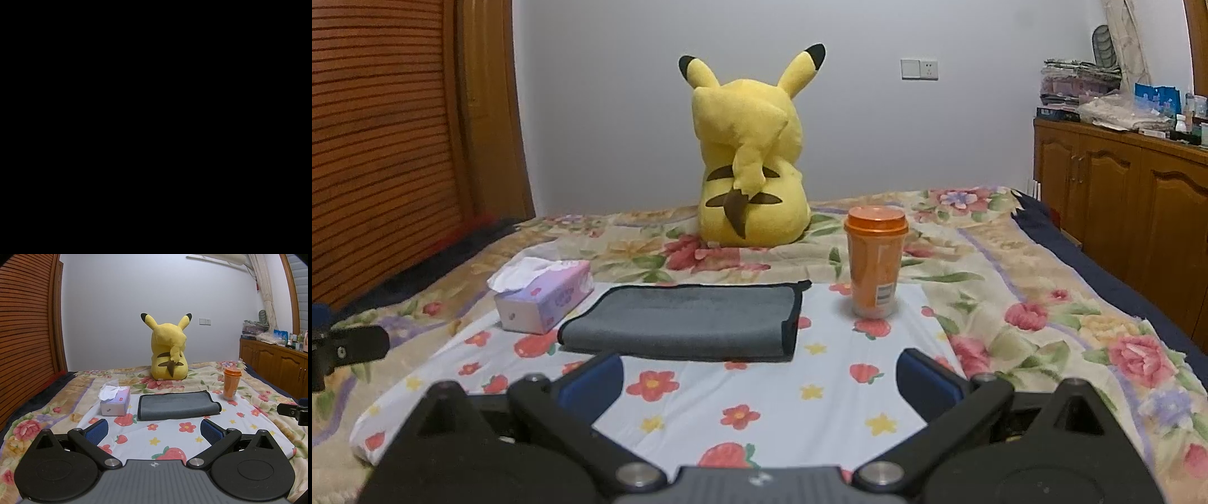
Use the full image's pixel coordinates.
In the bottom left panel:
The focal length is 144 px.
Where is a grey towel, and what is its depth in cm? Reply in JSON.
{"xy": [178, 406], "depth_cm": 53.1}
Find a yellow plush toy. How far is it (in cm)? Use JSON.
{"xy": [169, 350], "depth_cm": 83.6}
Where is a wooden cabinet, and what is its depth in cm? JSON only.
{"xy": [277, 362], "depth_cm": 111.0}
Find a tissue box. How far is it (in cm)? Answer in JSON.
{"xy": [115, 402], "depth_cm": 48.4}
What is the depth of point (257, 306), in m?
1.569
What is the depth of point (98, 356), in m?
1.797
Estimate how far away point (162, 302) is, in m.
1.596
